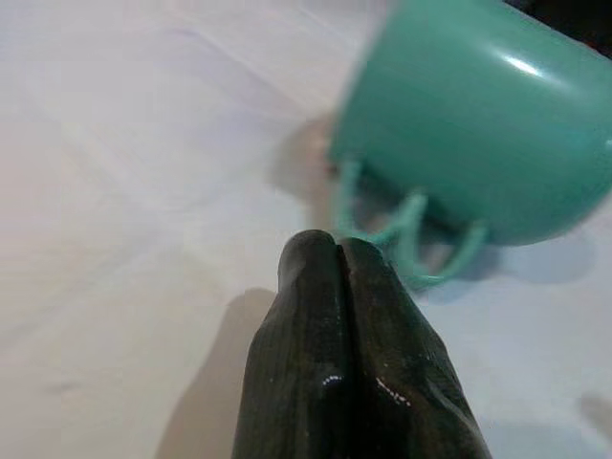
**Question:** Which has the lower depth value, pixel (578,108) or pixel (293,110)?
**Answer:** pixel (578,108)

**Question:** Which has the lower depth value, pixel (448,127) or pixel (348,181)?
**Answer:** pixel (448,127)

**Question:** What is the depth value of pixel (567,187)? Answer in cm.
**Answer:** 11.5

**Question:** How far does pixel (359,83) lie from the point of view of this shot? Answer in cm.
**Answer:** 12.0

